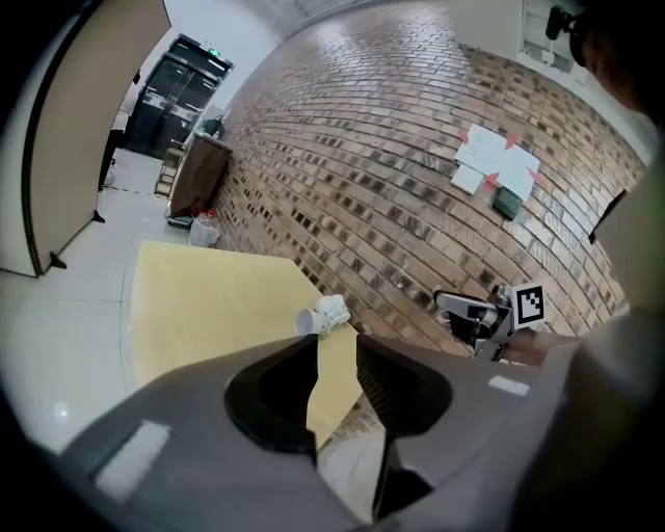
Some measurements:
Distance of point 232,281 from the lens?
41.2cm
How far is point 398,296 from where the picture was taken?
51.8cm
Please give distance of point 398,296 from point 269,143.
139.7cm
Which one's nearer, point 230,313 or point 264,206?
point 230,313
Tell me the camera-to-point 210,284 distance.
35.0cm
